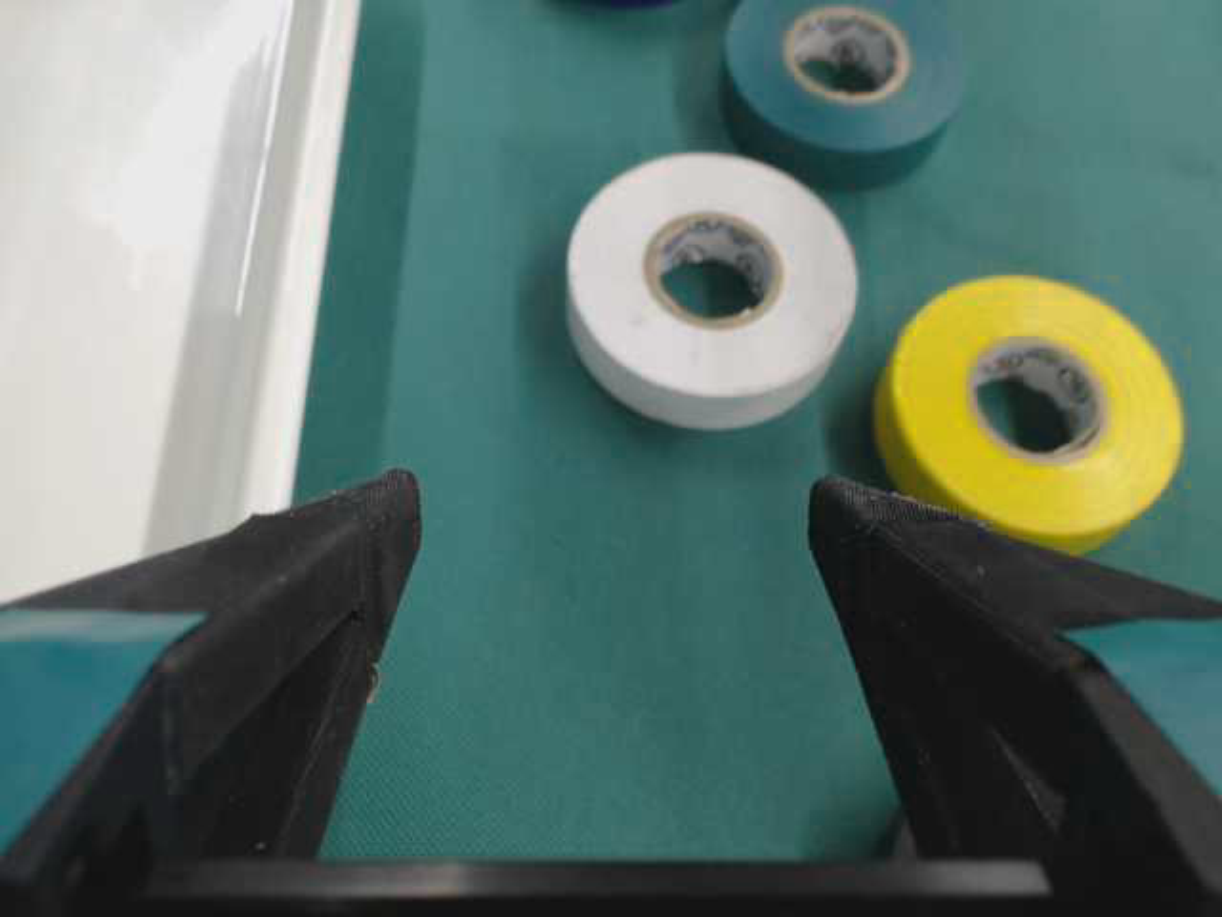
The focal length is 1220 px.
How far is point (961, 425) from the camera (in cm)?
30.0
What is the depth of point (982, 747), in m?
0.123
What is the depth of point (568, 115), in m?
0.358
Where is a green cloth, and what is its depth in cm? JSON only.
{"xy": [617, 669], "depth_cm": 28.5}
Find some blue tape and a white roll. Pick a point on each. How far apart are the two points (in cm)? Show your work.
Blue tape: at (825, 138), depth ≈ 33.4 cm
White roll: at (690, 371), depth ≈ 29.1 cm
Difference in the image plane ≈ 7.9 cm
Depth difference = 33.4 - 29.1 = 4.3 cm
Total distance = √(difference in the image plane² + depth difference²) = √(7.9² + 4.3²) = 9.0 cm
